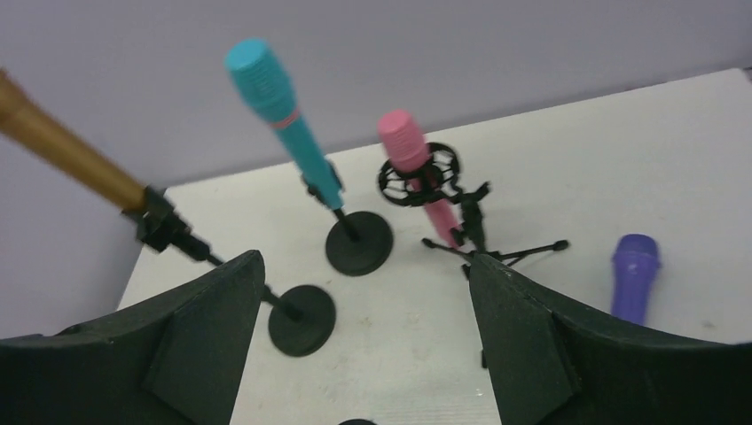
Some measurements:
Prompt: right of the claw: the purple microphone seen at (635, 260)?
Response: yes

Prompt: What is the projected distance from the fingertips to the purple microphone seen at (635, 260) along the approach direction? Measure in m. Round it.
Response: 0.16m

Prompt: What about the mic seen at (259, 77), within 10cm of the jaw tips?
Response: no

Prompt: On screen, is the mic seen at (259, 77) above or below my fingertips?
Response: above

